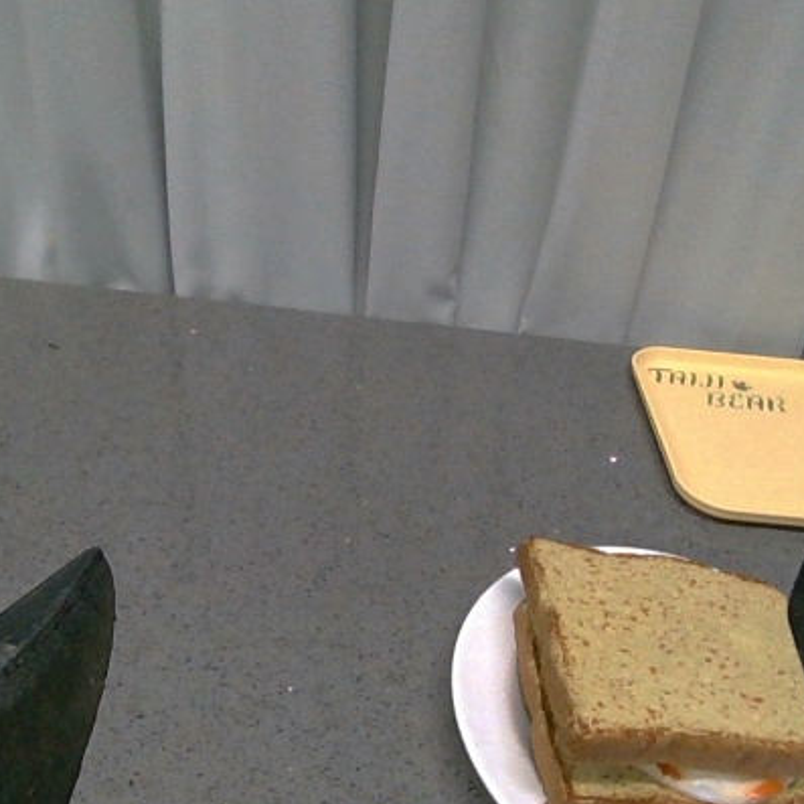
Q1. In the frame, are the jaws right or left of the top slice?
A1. left

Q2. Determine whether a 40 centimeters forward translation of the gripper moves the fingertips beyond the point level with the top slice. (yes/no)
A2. yes

